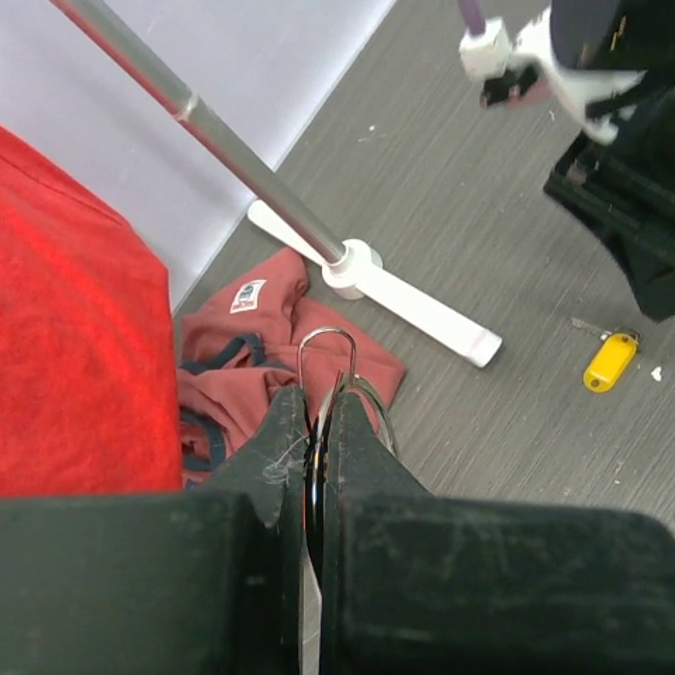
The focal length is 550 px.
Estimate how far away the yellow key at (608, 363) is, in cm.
40.9
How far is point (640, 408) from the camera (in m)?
0.389
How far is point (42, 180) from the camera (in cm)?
45.0
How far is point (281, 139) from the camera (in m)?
0.728
